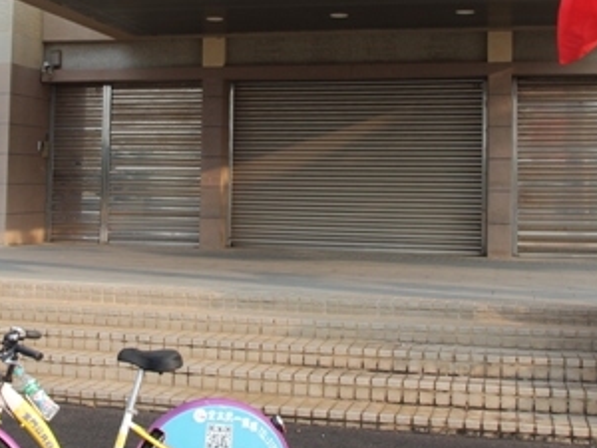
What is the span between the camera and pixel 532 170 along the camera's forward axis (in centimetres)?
1502

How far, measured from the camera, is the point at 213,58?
15775 mm

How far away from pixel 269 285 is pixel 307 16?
209 inches

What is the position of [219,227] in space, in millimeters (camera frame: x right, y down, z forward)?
(-1264, 54, 15879)

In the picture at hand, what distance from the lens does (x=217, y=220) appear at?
1588 centimetres

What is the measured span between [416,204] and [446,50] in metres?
2.40

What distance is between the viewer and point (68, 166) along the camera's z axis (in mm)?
16781

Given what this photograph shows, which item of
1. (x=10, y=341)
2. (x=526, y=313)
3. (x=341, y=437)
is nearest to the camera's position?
(x=10, y=341)

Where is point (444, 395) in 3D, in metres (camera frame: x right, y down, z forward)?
(1.03, 1.21, 7.28)

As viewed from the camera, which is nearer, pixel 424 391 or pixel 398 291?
pixel 424 391

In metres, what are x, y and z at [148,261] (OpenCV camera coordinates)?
(-1.99, 0.49, 13.11)

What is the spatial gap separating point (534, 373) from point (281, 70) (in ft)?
29.6

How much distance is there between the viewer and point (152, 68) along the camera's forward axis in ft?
52.6

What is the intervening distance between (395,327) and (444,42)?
7.87 metres

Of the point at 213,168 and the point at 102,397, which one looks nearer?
the point at 102,397

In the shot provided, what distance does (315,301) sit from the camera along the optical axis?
8910mm

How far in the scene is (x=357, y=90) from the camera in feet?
51.3

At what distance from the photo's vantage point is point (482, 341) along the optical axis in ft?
26.6

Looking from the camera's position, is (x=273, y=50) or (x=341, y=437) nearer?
(x=341, y=437)

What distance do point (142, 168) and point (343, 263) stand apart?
4795mm

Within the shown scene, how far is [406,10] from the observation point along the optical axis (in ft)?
44.5

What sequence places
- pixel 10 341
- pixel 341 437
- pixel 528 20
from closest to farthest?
pixel 10 341 → pixel 341 437 → pixel 528 20

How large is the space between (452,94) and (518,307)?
7283 mm
